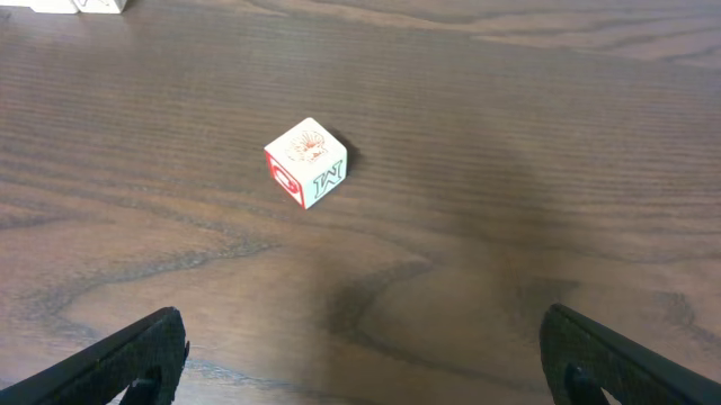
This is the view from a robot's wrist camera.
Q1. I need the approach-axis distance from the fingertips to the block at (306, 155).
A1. 10.2 cm

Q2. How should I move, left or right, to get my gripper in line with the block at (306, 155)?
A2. left

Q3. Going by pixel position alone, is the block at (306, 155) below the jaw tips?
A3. no

